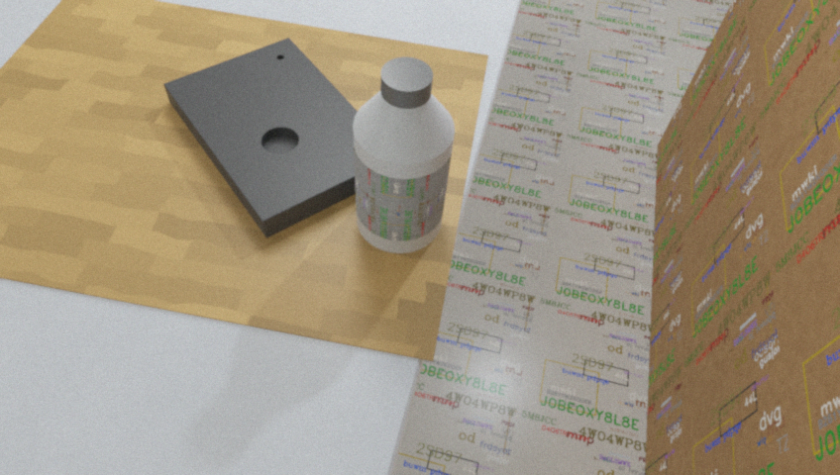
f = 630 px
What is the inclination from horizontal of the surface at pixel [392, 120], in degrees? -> 55
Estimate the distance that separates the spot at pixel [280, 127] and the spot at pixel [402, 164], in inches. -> 6.2
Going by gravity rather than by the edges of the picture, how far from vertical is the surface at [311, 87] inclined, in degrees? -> 90
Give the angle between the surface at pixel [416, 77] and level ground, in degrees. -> 0
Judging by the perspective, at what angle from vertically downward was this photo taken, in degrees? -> 36
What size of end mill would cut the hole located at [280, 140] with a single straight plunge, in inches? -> 1.1
